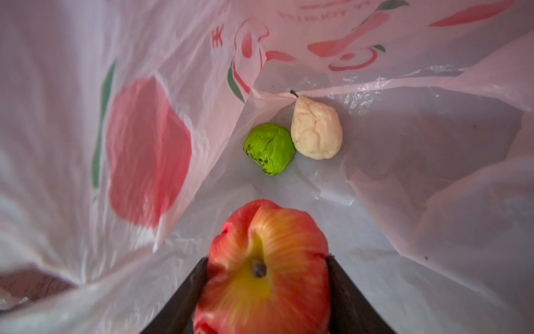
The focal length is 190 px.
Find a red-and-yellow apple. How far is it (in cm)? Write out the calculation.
Pixel: (268, 275)
Edges: (207, 266), (327, 266)
Span in the image = 327 − 207 = 120 px
True span ≈ 5.1 cm
Depth = focal length × true span ÷ span in the image = 190 × 5.1 ÷ 120 = 8.1 cm
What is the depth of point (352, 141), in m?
0.26
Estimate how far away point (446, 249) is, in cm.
18.2
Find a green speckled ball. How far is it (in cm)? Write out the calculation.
Pixel: (269, 149)
Edges: (253, 128), (288, 164)
Span in the image = √((288 − 253)² + (164 − 128)²) = 50 px
True span ≈ 7.2 cm
Depth = focal length × true span ÷ span in the image = 190 × 7.2 ÷ 50 = 27.4 cm
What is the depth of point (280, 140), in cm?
26.4
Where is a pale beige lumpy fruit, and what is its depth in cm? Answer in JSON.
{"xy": [316, 129], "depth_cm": 23.8}
